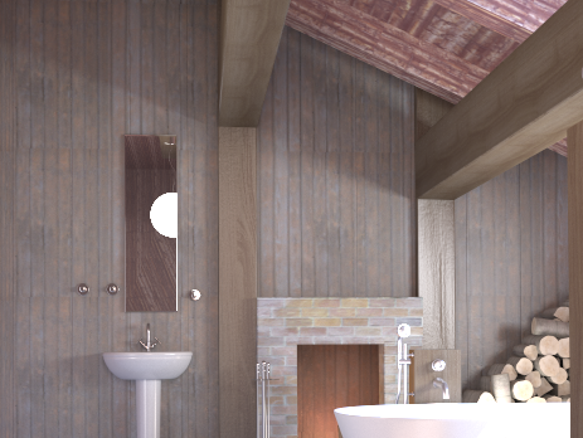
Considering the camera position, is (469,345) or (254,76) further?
(469,345)

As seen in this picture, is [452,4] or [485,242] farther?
[485,242]

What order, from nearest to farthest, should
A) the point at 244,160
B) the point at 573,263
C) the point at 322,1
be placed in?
1. the point at 573,263
2. the point at 322,1
3. the point at 244,160

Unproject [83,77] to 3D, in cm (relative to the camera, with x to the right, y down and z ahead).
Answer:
(-140, -95, 771)

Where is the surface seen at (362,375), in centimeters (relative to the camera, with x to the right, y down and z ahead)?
(56, 125, 881)

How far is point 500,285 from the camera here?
7787 mm

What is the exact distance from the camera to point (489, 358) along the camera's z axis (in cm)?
772

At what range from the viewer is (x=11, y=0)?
7730mm

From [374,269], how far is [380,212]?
0.41 meters

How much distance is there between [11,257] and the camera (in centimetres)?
754

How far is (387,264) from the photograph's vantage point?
774cm

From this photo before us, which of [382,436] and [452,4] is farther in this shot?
[452,4]

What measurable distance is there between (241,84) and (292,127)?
1.39 m

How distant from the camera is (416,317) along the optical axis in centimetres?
751

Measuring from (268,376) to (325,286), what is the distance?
0.84 meters

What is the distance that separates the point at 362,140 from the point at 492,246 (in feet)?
3.87

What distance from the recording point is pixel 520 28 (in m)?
5.68

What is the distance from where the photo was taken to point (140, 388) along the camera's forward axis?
7264mm

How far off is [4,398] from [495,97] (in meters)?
3.87

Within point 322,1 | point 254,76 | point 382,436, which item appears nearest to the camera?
point 382,436

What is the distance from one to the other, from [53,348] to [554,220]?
3.58m

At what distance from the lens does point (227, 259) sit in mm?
7557

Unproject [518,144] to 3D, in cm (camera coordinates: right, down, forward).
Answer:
(113, -37, 558)
